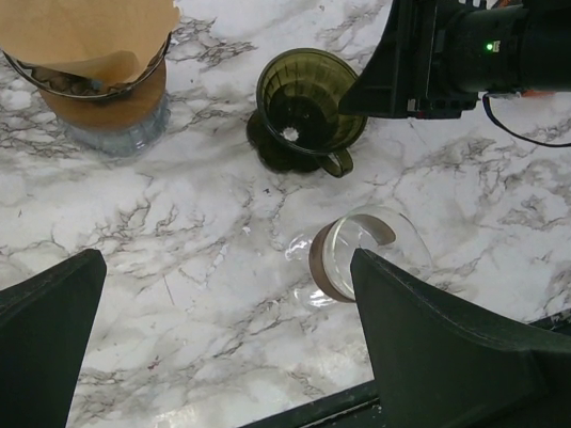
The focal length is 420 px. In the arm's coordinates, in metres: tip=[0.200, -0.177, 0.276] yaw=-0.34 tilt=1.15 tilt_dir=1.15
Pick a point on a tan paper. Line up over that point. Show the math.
Tan paper: pixel (88, 11)
Spot straight below the gripper: (191, 297)
Offset right in the picture: about -0.082 m
Offset up in the picture: about 0.172 m
Picture right, in the arm's axes = (cos(yaw), sin(yaw)) = (cos(-0.34), sin(-0.34)) = (0.943, -0.333)
Picture up, in the arm's axes = (-sin(yaw), cos(yaw)) = (0.333, 0.943)
Move = offset right * picture right + offset up * picture up = -0.082 * (0.943, -0.333) + 0.172 * (0.333, 0.943) = (-0.020, 0.190) m
Goal = tip + move = (0.200, -0.177) + (-0.020, 0.190) = (0.180, 0.013) m
Length of the move = sqrt((-0.020)^2 + 0.190^2) = 0.191 m
Already lined up (within 0.02 m)? 0.191 >= 0.02, so no
